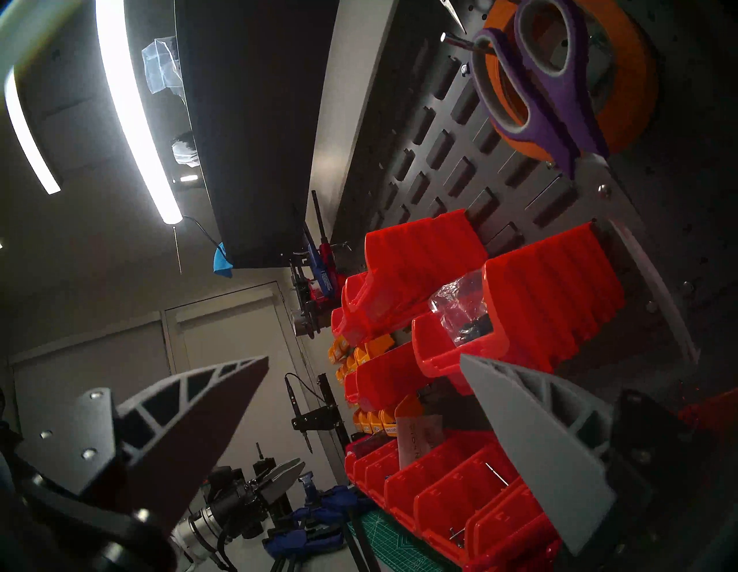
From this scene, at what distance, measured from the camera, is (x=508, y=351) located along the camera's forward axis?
0.456 ft

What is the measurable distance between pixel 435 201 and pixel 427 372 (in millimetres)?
258

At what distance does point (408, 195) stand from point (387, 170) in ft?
0.266

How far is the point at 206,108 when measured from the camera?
1.737 ft

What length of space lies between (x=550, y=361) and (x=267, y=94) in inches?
27.48

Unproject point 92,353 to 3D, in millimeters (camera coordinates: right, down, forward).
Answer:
(-2357, 608, 2016)

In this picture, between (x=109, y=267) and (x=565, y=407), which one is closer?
(x=565, y=407)

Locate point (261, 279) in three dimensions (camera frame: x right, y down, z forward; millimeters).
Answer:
(-1021, -41, 2764)

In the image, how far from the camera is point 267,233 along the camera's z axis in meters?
0.998

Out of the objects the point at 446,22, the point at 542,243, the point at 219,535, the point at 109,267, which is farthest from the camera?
the point at 109,267

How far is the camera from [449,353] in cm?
19.1

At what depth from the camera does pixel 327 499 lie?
0.642 m

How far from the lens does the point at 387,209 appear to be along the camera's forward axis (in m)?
0.519

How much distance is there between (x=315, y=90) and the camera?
0.608 meters

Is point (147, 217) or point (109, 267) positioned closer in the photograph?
point (147, 217)

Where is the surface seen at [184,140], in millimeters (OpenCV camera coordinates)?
(-422, -336, 596)

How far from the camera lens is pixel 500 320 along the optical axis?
0.139m

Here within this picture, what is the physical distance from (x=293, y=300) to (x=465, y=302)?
8.200 ft

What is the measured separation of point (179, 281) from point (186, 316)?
39.4 centimetres

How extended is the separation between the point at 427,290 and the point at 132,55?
0.868 m

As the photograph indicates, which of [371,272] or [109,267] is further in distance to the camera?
[109,267]

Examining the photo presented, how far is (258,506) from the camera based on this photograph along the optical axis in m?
0.403

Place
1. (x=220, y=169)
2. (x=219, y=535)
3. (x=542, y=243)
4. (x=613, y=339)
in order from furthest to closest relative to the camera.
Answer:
(x=220, y=169), (x=219, y=535), (x=613, y=339), (x=542, y=243)
